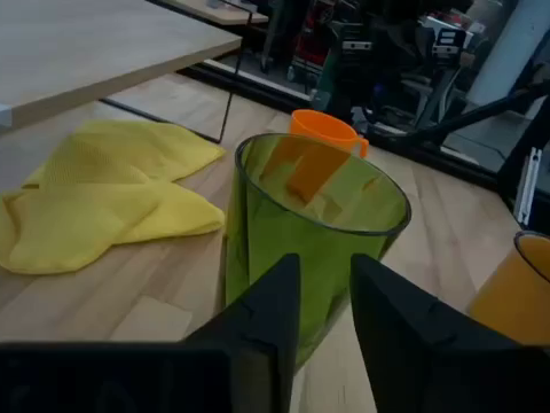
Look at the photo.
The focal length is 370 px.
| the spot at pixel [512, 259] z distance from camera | 0.33 m |
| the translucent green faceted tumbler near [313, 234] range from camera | 0.15 m |
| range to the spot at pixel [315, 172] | 0.23 m |
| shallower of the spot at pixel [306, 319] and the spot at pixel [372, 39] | the spot at pixel [306, 319] |
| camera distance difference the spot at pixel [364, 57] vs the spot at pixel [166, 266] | 0.22 m |
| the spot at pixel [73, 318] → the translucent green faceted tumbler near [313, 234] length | 0.20 m |
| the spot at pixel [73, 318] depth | 0.26 m |
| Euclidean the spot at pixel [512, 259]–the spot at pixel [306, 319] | 0.26 m |
